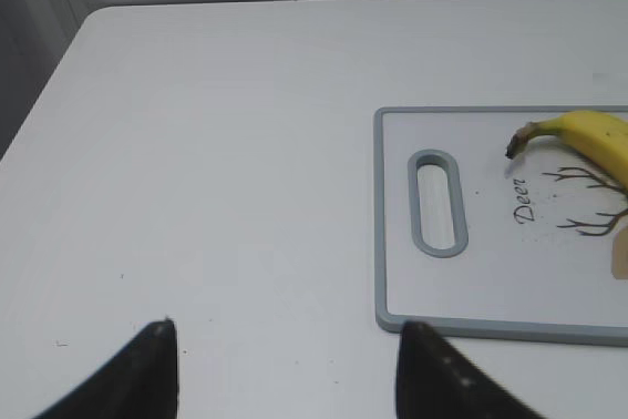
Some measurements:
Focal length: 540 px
Prompt: Point to the board, then give the depth in inches. Return JSON.
Response: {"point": [495, 288], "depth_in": 14.8}

